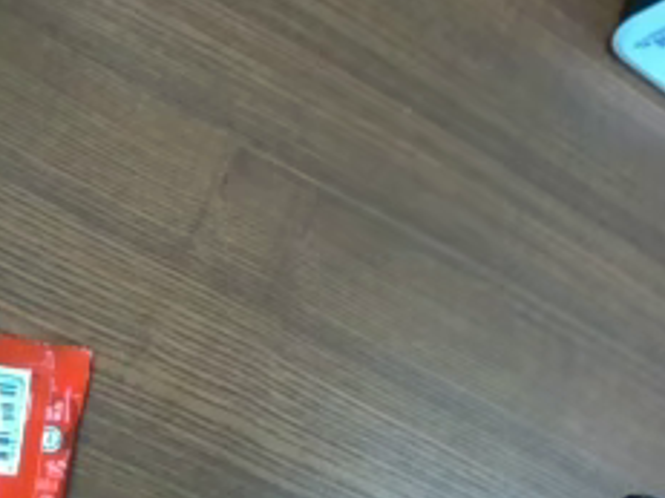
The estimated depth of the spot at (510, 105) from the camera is 403 millimeters.
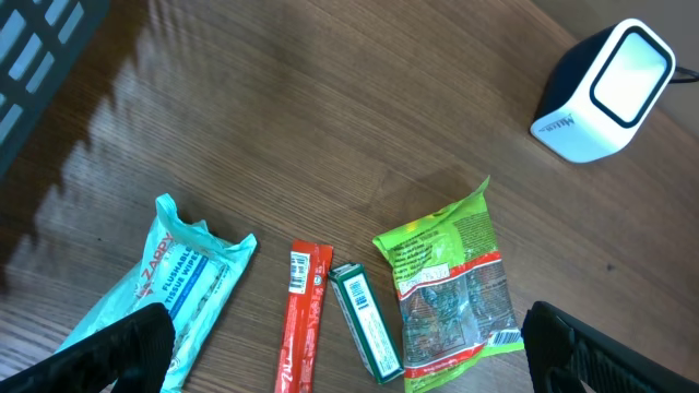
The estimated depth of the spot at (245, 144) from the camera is 296 millimeters.
